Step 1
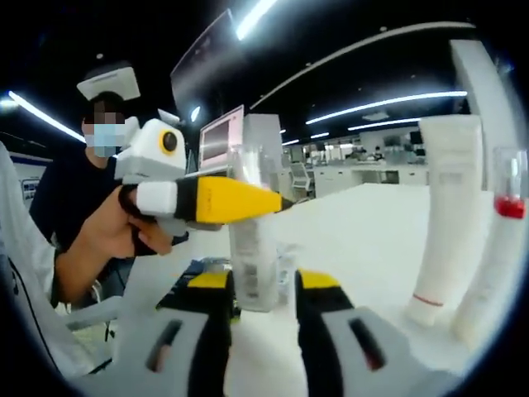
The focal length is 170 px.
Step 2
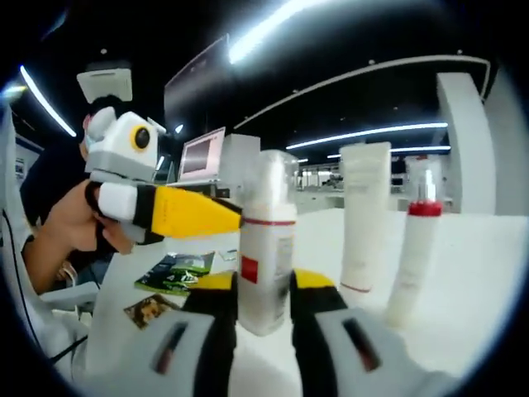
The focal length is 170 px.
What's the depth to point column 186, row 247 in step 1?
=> Point column 186, row 247 in step 1 lies at roughly 378 mm from the camera.
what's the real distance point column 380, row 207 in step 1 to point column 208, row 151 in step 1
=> The 3D distance between point column 380, row 207 in step 1 and point column 208, row 151 in step 1 comes to 772 mm.
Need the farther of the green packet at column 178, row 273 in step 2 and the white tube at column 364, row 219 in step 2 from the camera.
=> Of the green packet at column 178, row 273 in step 2 and the white tube at column 364, row 219 in step 2, the more distant from the viewpoint is the green packet.
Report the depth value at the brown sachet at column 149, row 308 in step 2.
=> Along the camera's viewing axis, the brown sachet at column 149, row 308 in step 2 is 150 mm out.
